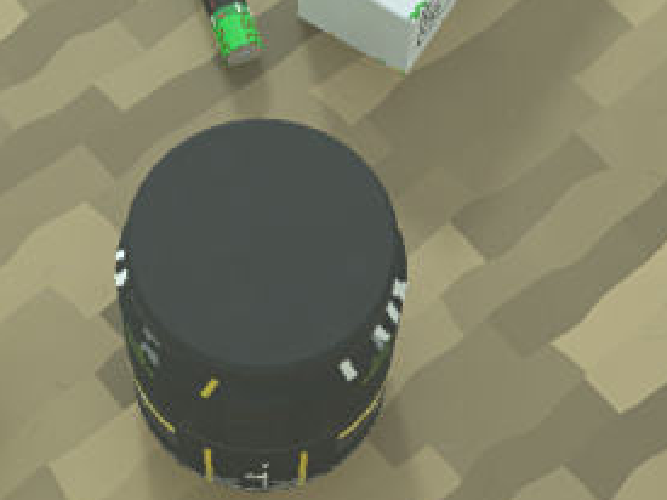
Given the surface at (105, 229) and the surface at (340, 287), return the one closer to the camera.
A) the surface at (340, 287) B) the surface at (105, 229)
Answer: A
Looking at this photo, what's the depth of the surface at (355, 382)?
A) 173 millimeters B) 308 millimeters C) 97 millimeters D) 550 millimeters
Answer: D
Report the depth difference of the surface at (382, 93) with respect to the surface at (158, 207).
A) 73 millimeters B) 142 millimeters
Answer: B
